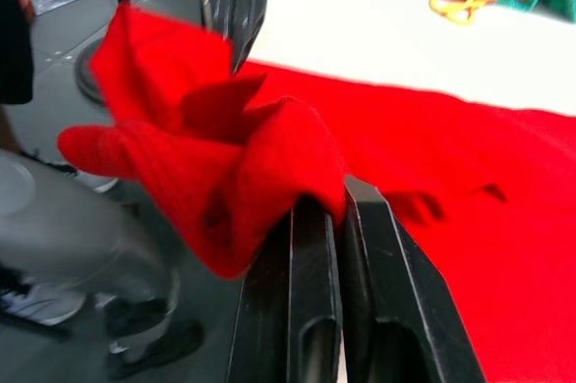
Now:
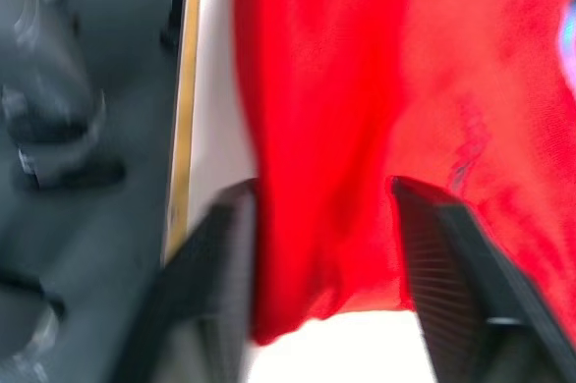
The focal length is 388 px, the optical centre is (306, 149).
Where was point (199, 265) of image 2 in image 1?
on the gripper
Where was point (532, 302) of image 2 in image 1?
on the gripper
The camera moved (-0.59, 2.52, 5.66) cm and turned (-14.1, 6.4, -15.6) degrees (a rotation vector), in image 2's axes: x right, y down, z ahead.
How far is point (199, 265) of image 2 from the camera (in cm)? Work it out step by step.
Match in image 1: it moves with the camera, so can't triangulate
Estimated depth ≈ 6.4 cm
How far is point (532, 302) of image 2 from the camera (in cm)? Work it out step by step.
Match in image 1: it moves with the camera, so can't triangulate
Estimated depth ≈ 6.0 cm
